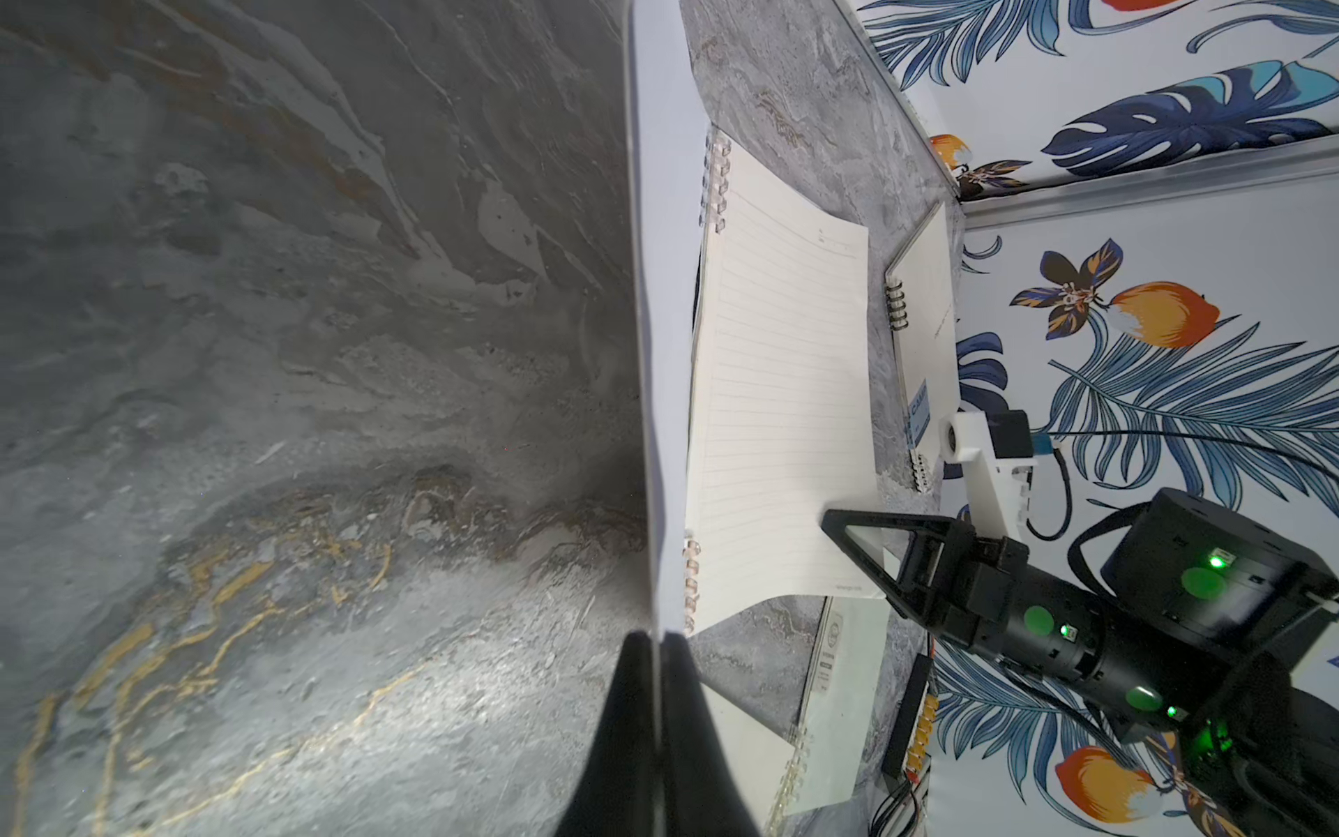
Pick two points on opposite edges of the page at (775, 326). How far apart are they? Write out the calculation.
Actual size ≈ 27.3 cm
Edges: (770, 173), (786, 593)
Apparent size = sqrt((786 - 770)^2 + (593 - 173)^2) = 420 px
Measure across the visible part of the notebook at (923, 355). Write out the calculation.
Actual size ≈ 28.7 cm
Edges: (915, 233), (932, 487)
Apparent size = sqrt((932 - 915)^2 + (487 - 233)^2) = 255 px
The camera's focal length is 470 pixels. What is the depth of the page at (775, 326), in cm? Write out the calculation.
Distance = focal length * actual size / apparent size = 470 * 27.3 / 420 = 30.6 cm
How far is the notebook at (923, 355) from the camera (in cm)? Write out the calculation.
Distance = focal length * actual size / apparent size = 470 * 28.7 / 255 = 52.9 cm
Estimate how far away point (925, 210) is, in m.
0.519
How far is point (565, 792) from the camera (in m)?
0.213
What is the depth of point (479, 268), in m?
0.170
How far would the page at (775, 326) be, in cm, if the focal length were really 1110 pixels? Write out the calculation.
Distance = focal length * actual size / apparent size = 1110 * 27.3 / 420 = 72.2 cm
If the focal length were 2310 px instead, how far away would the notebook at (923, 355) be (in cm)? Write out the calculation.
Distance = focal length * actual size / apparent size = 2310 * 28.7 / 255 = 260.0 cm
